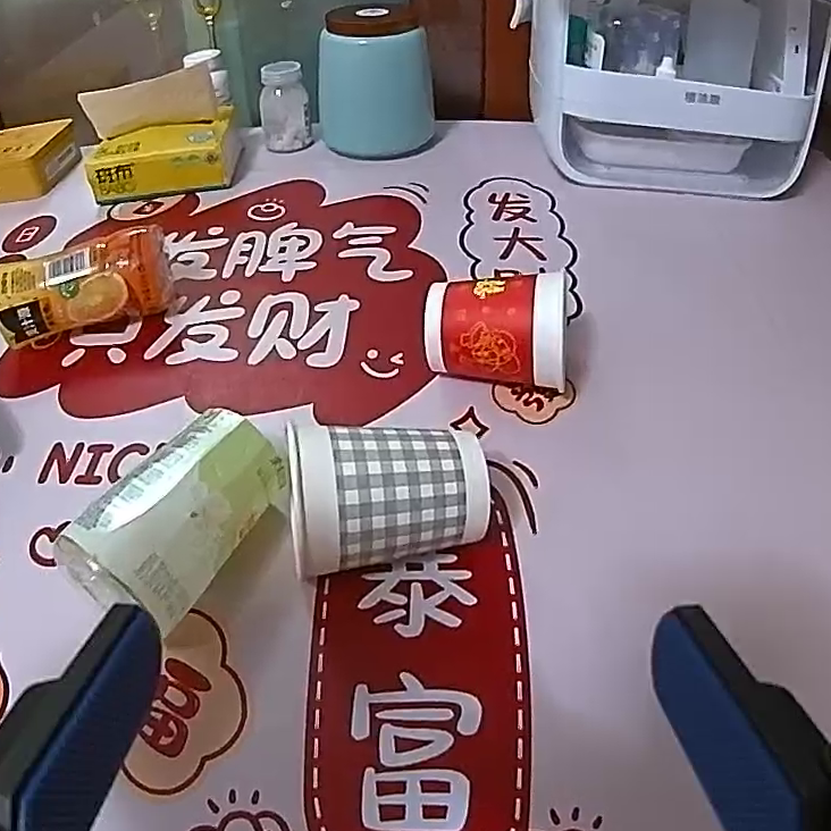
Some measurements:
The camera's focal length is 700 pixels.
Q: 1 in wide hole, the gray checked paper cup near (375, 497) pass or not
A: no
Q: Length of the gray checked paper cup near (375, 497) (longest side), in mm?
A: 84
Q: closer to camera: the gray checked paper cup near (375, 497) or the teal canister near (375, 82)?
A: gray checked paper cup
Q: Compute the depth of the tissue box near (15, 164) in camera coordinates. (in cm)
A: 59.5
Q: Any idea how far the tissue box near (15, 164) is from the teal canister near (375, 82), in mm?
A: 375
